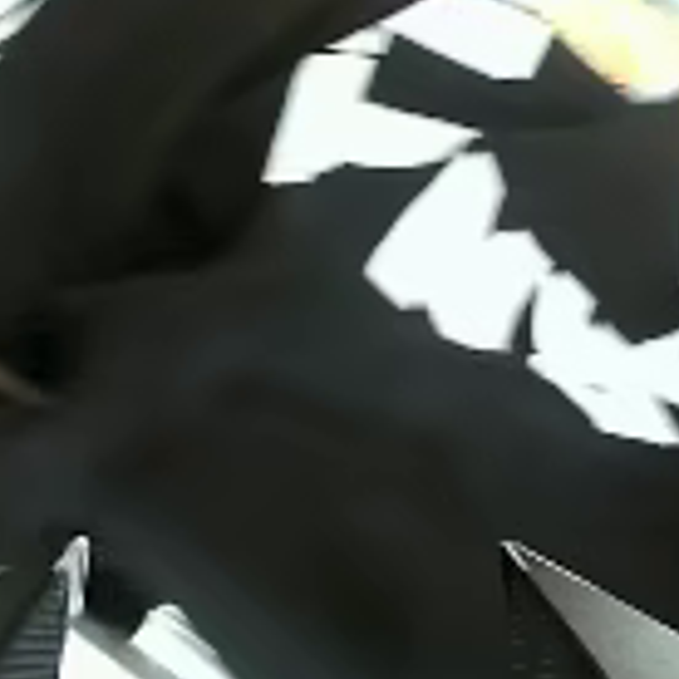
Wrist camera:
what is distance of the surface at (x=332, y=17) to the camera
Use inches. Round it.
17 inches
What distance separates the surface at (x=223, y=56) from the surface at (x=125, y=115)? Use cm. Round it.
4 centimeters
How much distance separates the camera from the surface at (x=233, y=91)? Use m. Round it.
0.43 meters
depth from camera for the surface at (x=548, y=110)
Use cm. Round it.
43 centimeters
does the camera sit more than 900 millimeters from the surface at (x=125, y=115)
No
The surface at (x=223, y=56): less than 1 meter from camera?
Yes
